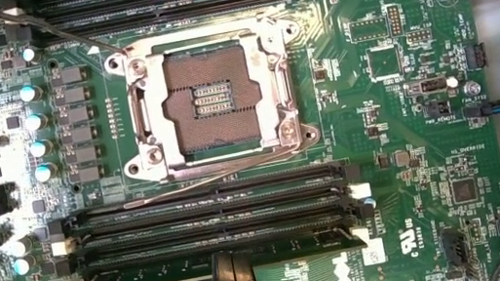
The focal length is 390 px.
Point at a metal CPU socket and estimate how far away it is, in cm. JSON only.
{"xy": [212, 100], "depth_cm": 20.2}
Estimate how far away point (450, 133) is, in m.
0.20
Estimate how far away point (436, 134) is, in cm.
20.1
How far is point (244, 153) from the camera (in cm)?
20.0
